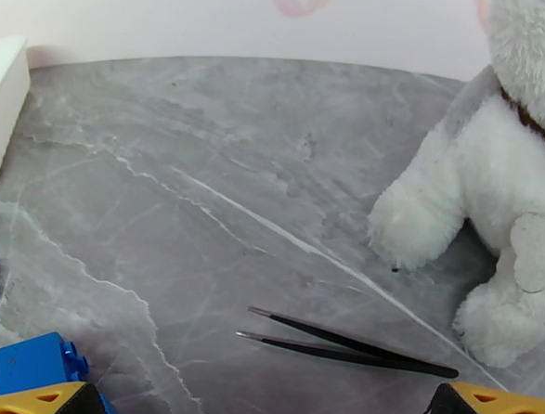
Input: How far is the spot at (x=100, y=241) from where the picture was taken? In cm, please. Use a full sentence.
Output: The camera sees the spot at (x=100, y=241) at a depth of 22.6 centimeters.
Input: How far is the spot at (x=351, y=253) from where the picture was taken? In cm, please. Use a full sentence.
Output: The camera sees the spot at (x=351, y=253) at a depth of 23.0 centimeters.
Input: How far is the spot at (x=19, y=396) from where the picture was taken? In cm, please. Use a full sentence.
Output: The camera sees the spot at (x=19, y=396) at a depth of 7.1 centimeters.
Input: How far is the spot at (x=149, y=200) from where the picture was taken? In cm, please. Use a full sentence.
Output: The camera sees the spot at (x=149, y=200) at a depth of 25.3 centimeters.
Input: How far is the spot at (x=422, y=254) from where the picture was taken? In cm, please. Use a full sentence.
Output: The camera sees the spot at (x=422, y=254) at a depth of 21.1 centimeters.
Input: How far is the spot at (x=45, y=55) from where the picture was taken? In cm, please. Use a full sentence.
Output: The camera sees the spot at (x=45, y=55) at a depth of 40.9 centimeters.
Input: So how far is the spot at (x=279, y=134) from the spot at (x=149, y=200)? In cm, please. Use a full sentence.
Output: As the crow flies, the spot at (x=279, y=134) to the spot at (x=149, y=200) is 11.9 centimeters.
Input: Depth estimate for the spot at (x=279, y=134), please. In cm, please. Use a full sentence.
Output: The spot at (x=279, y=134) lies at roughly 31.2 centimeters from the camera.
